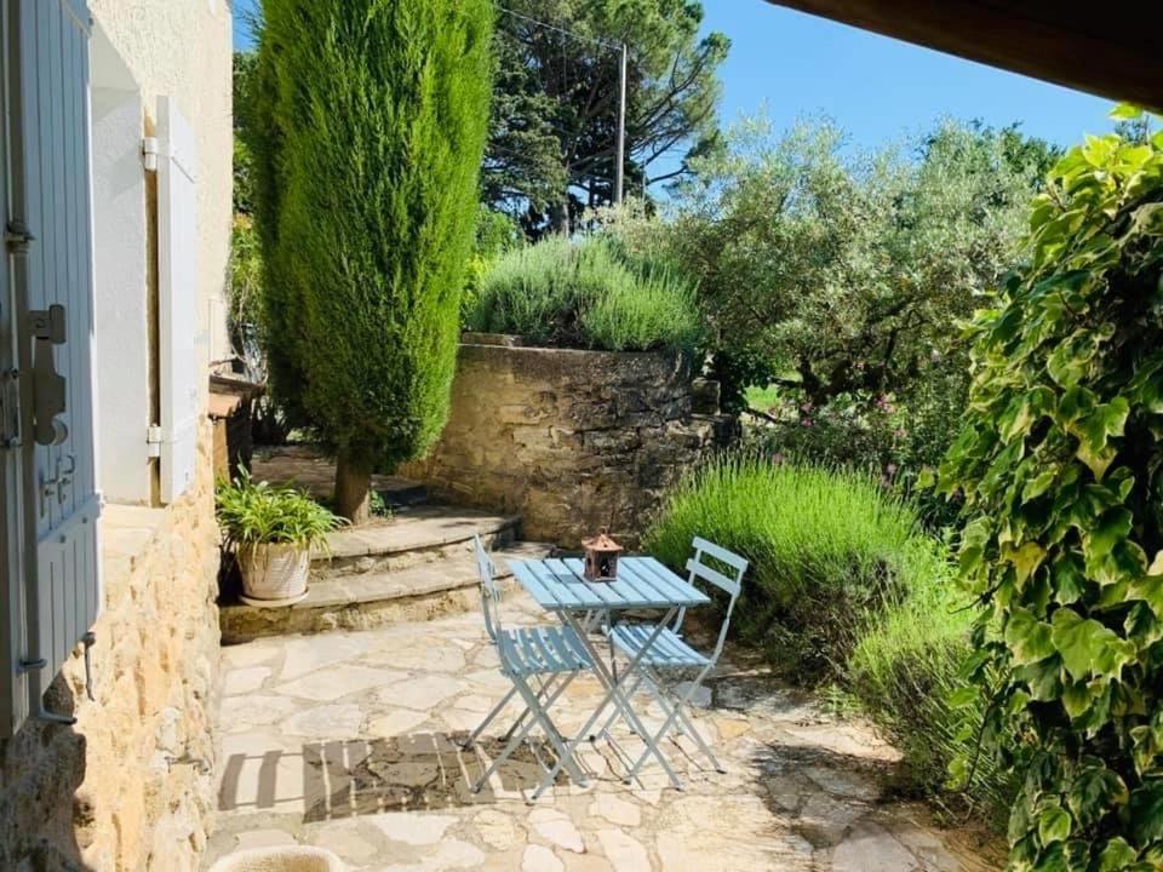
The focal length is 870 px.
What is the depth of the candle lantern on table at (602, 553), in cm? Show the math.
Edge pixels: (602, 531), (602, 581)
Actual span ≈ 23.0 cm
Span in pixels = 581 - 531 = 50 px
Depth = focal length · actual span / span in pixels = 870 · 23.0 / 50 = 400.2 cm
